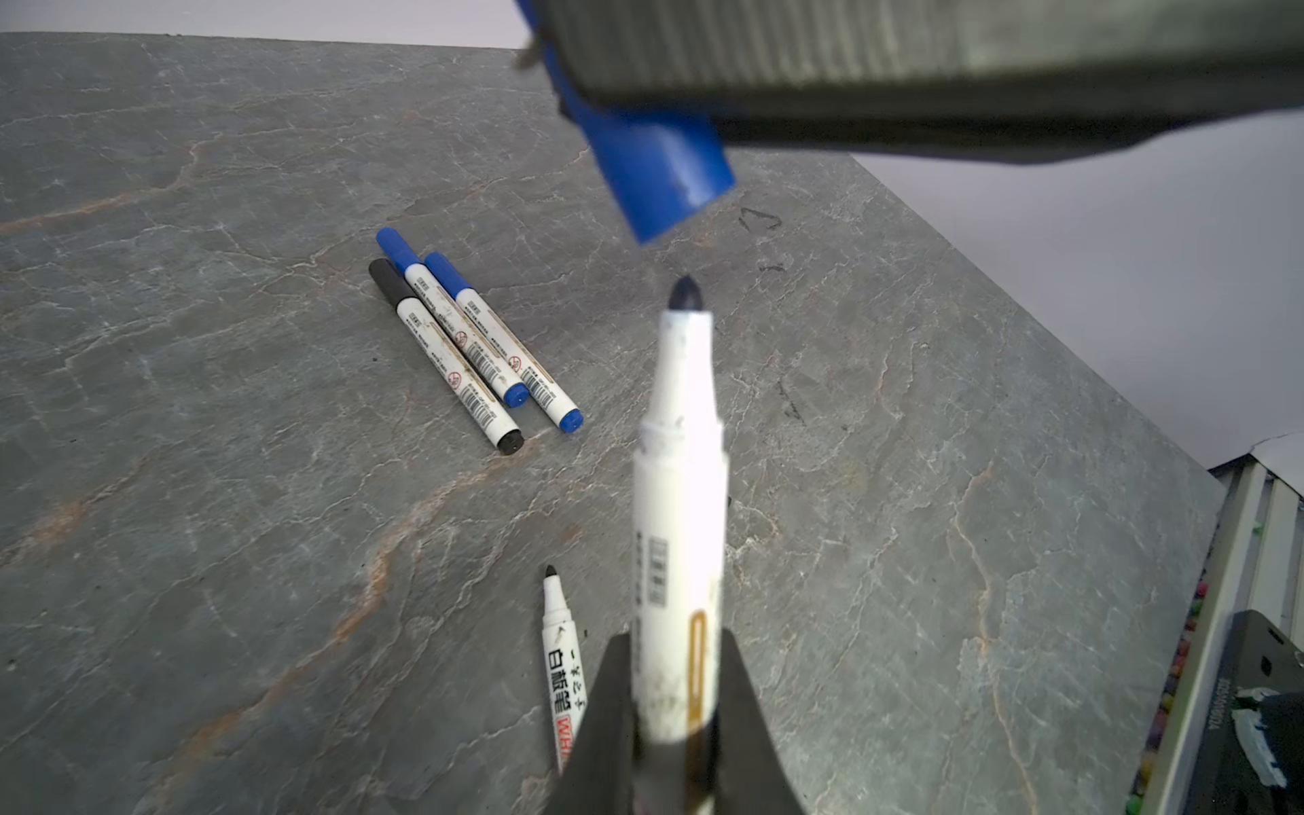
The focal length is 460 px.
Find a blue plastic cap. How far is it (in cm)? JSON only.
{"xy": [437, 261], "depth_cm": 27.7}
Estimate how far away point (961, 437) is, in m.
0.34
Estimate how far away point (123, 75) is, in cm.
30.4
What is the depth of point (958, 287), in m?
0.46
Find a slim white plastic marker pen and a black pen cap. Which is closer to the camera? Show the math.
Slim white plastic marker pen: pixel (681, 462), depth ≈ 6.1 cm
Black pen cap: pixel (396, 290), depth ≈ 25.8 cm
Comparison: 6.1 < 25.8
Closer: slim white plastic marker pen
